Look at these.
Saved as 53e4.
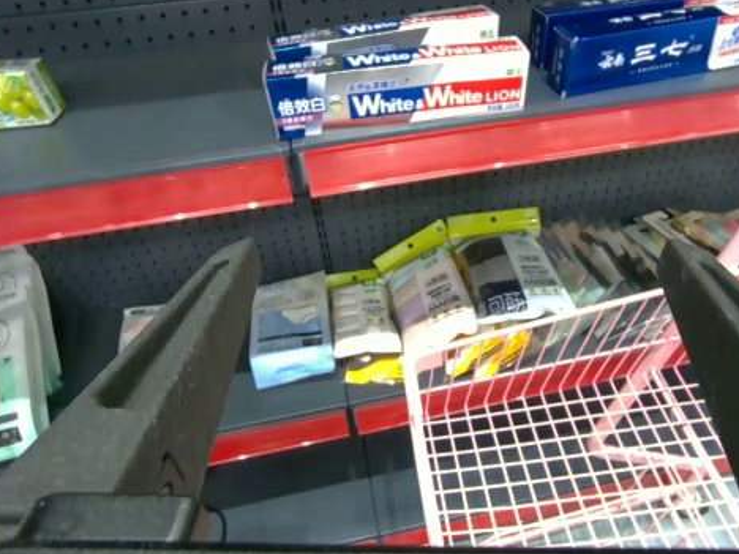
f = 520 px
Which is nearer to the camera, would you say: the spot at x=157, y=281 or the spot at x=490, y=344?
the spot at x=490, y=344
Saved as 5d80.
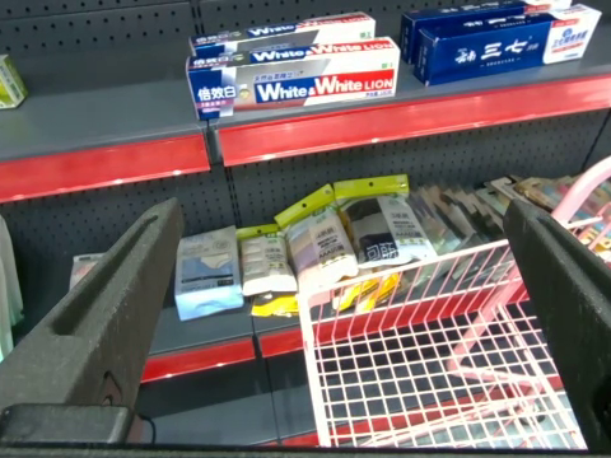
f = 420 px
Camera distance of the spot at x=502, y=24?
49.1 centimetres
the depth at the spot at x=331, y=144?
46.7 centimetres
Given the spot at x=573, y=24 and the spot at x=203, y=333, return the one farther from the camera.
the spot at x=203, y=333
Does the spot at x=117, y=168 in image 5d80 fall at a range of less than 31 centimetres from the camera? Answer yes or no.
no
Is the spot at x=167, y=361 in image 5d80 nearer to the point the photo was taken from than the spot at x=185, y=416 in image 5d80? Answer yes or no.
yes
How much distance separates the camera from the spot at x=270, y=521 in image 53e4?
109.9 centimetres
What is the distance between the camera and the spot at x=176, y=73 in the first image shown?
60.8 centimetres
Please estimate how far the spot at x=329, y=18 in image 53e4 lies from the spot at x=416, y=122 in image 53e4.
30.2 centimetres
